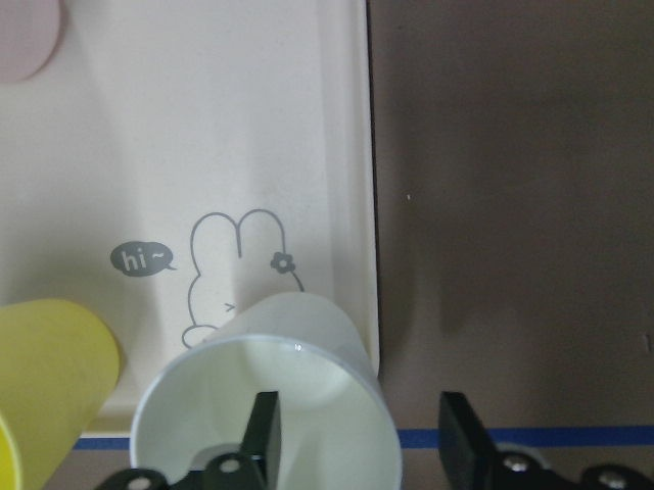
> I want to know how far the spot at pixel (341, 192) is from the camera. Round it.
Approx. 20 centimeters.
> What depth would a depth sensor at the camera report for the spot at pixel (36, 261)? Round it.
Approx. 21 centimeters.
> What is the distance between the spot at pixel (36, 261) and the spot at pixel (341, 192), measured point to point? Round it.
Approx. 14 centimeters.
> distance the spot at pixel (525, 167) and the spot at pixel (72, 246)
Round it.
Approx. 20 centimeters.
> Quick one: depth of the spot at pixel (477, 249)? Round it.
Approx. 20 centimeters.
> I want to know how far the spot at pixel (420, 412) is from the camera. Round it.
Approx. 22 centimeters.
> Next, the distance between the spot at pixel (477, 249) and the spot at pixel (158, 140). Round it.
Approx. 14 centimeters.
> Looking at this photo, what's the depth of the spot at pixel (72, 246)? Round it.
Approx. 21 centimeters.
